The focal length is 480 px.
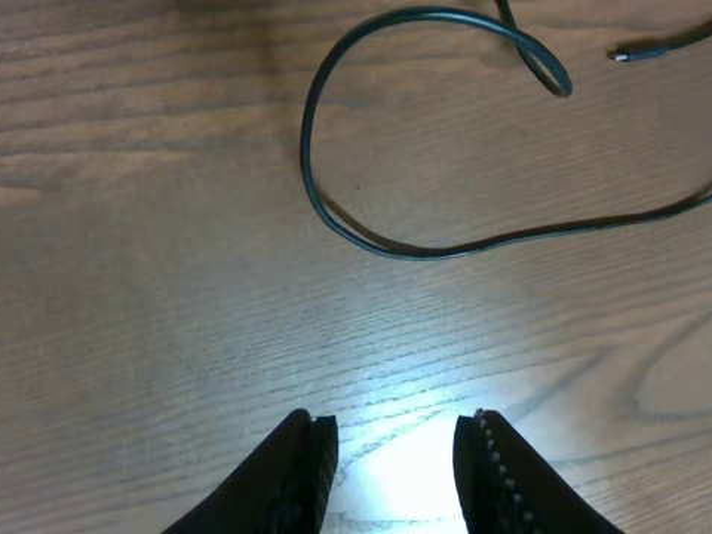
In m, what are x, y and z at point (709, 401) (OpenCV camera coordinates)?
(0.242, 0.092, 0.308)

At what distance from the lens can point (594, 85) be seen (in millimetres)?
272

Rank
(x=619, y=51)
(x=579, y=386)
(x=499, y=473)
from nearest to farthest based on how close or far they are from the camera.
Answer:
(x=499, y=473) → (x=619, y=51) → (x=579, y=386)

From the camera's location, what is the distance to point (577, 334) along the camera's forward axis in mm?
292

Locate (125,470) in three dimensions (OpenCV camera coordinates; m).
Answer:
(-0.127, 0.113, 0.277)

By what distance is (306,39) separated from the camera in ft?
0.837

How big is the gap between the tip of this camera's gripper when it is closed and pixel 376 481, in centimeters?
21.9

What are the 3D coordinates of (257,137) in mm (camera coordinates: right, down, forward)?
(-51, -69, 259)

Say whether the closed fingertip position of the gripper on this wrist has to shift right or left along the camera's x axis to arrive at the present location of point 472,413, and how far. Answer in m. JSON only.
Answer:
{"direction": "right", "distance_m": 0.065}

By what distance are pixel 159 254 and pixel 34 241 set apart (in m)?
0.060

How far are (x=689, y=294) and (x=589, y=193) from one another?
100 mm

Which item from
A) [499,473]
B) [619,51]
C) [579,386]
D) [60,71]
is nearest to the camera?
[499,473]

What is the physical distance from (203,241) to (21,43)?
12.5 centimetres

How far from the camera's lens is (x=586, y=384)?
0.297 m

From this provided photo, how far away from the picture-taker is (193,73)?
0.253 metres

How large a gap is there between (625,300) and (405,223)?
15.1 cm

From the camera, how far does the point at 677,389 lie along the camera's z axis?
30.4 centimetres

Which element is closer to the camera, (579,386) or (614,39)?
(614,39)

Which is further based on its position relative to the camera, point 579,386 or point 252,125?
point 579,386

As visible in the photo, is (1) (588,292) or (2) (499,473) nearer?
(2) (499,473)

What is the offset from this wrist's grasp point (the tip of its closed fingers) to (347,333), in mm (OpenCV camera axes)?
(-11, 4, 183)

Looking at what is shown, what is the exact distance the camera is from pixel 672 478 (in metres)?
0.313

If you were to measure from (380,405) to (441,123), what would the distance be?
167 mm

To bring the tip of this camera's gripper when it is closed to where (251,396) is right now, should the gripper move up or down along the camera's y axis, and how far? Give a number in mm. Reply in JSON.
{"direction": "down", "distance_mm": 40}

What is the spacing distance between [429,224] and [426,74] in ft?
0.271

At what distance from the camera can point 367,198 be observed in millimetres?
269

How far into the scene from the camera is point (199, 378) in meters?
0.274
